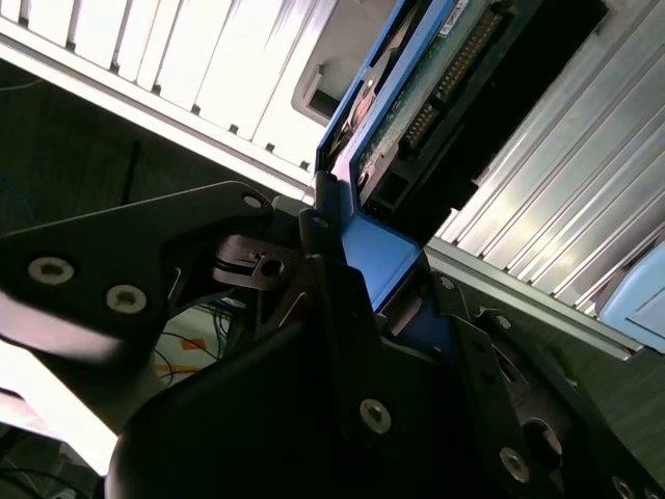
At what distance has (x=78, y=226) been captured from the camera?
0.251ft

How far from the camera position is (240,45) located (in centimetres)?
37.1

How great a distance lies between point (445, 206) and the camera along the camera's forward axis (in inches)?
5.10

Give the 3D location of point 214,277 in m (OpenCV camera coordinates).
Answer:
(-0.030, 0.008, 0.107)

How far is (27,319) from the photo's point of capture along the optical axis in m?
0.062

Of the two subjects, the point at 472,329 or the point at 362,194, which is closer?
the point at 472,329

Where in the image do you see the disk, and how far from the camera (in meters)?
(416, 94), 0.132 meters

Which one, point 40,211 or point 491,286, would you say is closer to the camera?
point 491,286

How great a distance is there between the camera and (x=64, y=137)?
1.233m

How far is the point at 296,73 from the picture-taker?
0.384 m

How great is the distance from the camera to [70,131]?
48.12 inches

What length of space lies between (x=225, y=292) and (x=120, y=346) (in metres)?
0.046

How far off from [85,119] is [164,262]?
1.370 m

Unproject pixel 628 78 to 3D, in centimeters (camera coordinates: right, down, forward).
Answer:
(28.2, -16.1, 38.8)

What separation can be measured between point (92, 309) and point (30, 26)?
427 mm

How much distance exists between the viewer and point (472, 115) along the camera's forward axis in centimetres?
11.8

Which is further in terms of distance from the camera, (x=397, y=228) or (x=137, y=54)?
(x=137, y=54)

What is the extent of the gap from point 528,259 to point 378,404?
484 millimetres
